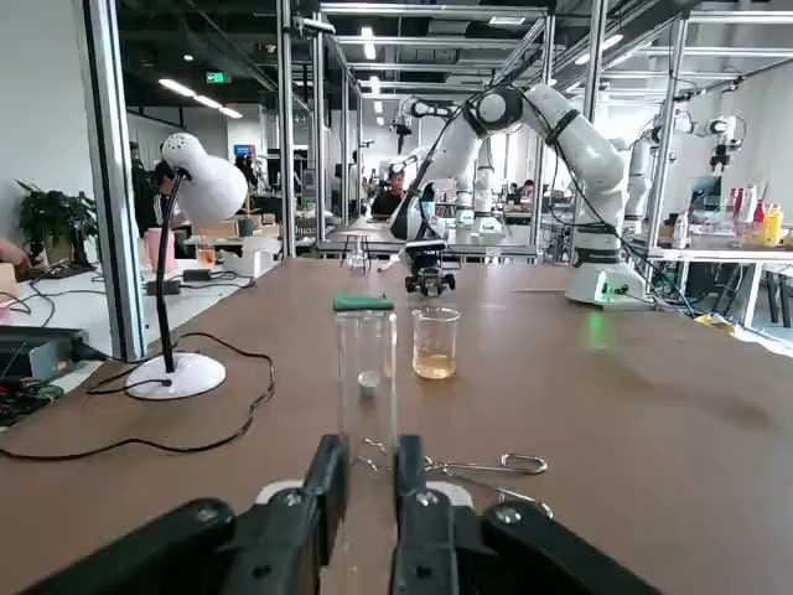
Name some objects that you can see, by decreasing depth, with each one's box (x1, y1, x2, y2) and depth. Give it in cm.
yellow bottle: [761, 205, 783, 247], 264.7 cm
glass beaker: [196, 245, 216, 265], 192.7 cm
black power adapter: [182, 269, 212, 283], 153.4 cm
black power adapter: [145, 279, 181, 296], 136.9 cm
green cloth: [333, 293, 394, 312], 119.1 cm
glass beaker: [413, 306, 460, 379], 74.0 cm
white desk lamp: [126, 133, 248, 400], 70.7 cm
metal tongs: [425, 454, 554, 519], 52.4 cm

